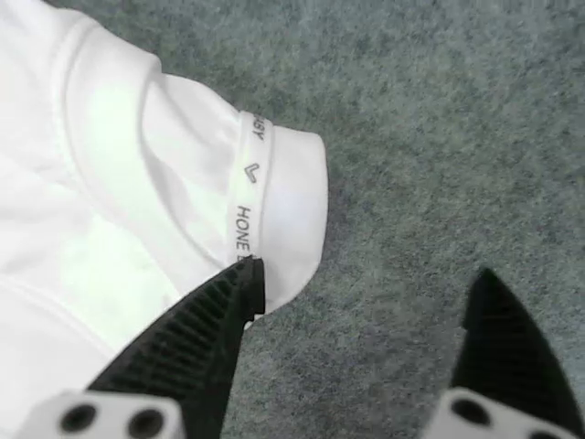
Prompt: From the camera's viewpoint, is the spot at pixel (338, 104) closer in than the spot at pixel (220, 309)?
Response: no

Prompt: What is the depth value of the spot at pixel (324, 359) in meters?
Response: around 0.192 m

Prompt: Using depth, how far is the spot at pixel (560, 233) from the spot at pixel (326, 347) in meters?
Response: around 0.113 m

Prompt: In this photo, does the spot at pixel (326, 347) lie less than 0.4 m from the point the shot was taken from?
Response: yes

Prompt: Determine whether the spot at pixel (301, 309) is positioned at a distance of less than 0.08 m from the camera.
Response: no

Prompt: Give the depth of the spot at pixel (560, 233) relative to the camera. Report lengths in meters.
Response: around 0.178 m

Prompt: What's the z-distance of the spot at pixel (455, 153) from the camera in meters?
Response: around 0.162 m

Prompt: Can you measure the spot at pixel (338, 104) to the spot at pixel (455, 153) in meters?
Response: around 0.051 m

